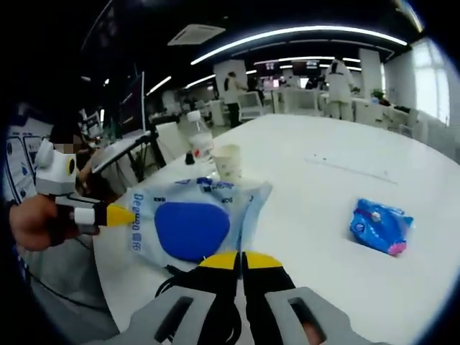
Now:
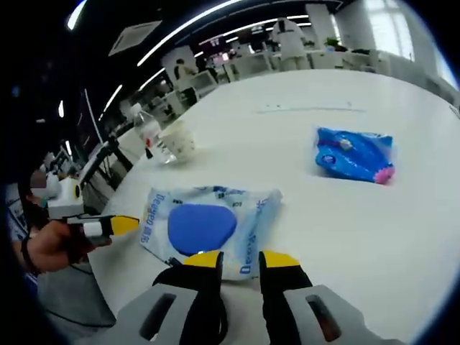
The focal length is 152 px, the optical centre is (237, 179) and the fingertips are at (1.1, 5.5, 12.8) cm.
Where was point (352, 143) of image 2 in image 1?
[381, 217]
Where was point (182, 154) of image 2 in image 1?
[228, 177]
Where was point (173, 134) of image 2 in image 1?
[227, 157]
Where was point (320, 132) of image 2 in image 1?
[360, 202]
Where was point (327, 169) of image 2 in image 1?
[355, 235]
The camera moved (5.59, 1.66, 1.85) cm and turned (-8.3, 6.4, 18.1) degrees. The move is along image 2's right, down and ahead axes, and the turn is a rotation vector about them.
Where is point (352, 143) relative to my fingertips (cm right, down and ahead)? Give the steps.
Same point in image 1: (381, 217)
Lens distortion: too large to triangulate
Depth by eye: about 17.1 cm
Right of the camera: about 16.8 cm
Down from the camera: about -5.3 cm
From the fingertips = (right, down, depth) - fingertips = (16.8, -5.3, 17.1) - (1.1, 5.5, 12.8) = (15.7, -10.8, 4.3) cm
Between the fingers? no
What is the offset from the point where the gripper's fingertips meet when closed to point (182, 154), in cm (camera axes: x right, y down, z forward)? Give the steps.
Same point in image 1: (228, 177)
Lens distortion: too large to triangulate
Depth by eye: about 31.8 cm
Right of the camera: about -12.0 cm
Down from the camera: about -5.6 cm
From the fingertips = (right, down, depth) - fingertips = (-12.0, -5.6, 31.8) - (1.1, 5.5, 12.8) = (-13.1, -11.1, 19.0) cm
Between the fingers? no
